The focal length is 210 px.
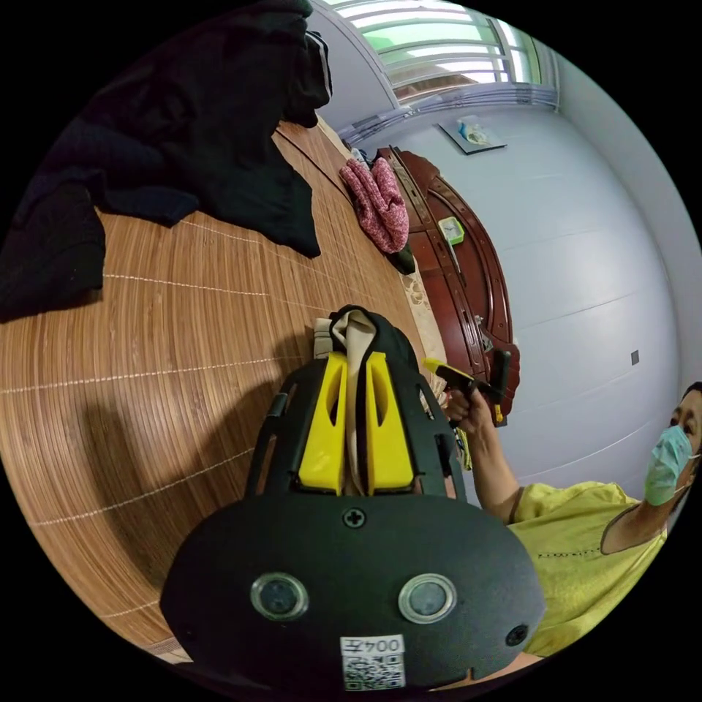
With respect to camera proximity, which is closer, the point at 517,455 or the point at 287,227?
the point at 287,227

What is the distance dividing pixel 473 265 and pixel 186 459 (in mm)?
1620

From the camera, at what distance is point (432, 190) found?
126.0 cm

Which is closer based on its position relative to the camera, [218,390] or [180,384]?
[180,384]

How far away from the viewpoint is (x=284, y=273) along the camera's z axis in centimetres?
24.5

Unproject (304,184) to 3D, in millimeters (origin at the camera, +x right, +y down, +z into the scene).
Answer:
(-94, -334, 309)

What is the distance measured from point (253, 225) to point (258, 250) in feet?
0.11

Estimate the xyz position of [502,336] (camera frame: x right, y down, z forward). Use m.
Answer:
(0.997, -0.143, 1.171)

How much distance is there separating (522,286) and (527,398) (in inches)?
31.71

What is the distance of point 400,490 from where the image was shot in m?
0.06

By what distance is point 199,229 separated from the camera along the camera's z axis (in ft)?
0.46

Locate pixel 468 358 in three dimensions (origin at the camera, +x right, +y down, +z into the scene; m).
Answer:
(0.697, 0.004, 1.140)

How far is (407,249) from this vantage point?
1022mm

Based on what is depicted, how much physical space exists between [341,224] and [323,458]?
0.57 metres

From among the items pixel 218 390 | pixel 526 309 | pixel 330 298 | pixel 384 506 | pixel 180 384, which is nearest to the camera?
pixel 384 506

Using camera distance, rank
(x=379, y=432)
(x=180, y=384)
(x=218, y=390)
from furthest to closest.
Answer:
(x=218, y=390), (x=180, y=384), (x=379, y=432)

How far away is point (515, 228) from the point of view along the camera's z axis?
3.536ft

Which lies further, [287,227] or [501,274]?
[501,274]

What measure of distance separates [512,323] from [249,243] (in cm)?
158.8

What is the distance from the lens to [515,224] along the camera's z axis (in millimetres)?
1070

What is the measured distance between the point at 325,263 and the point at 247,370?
26.3 cm

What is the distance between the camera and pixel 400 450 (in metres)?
0.07

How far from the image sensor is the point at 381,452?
70 mm
